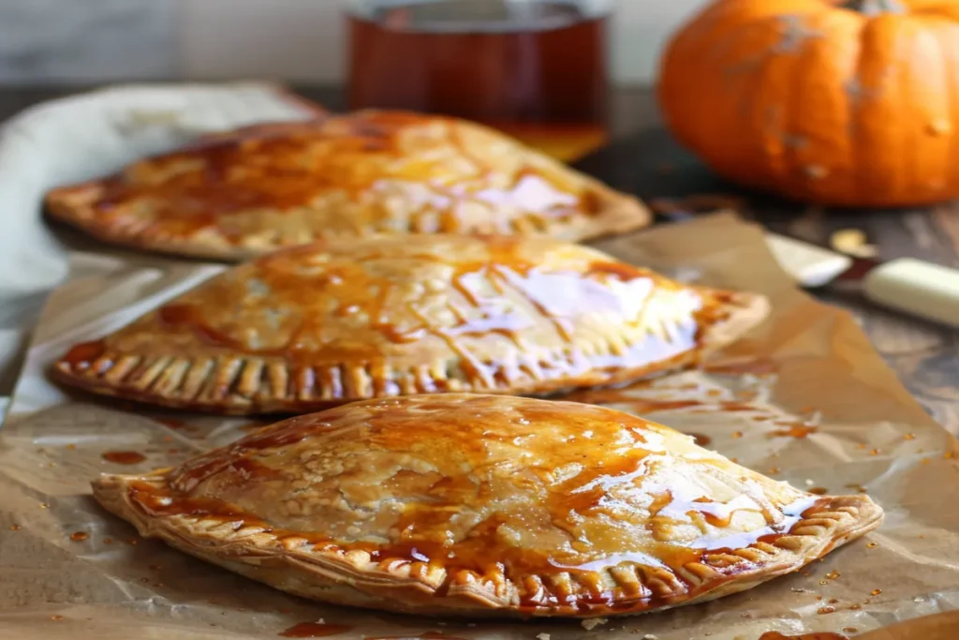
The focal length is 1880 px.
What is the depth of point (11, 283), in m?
0.609
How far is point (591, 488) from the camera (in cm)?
42.0
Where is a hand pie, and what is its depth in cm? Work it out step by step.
Location: (484, 509)
Opposite edges: (98, 497), (876, 526)
Size in the image = sqrt((876 - 98)^2 + (526 - 497)^2) = 779 px
Actual size: about 17.5 cm
Distance from the camera = focal length * actual size / size in the image = 1880 * 17.5 / 779 = 42.2 cm
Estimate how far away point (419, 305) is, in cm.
52.6
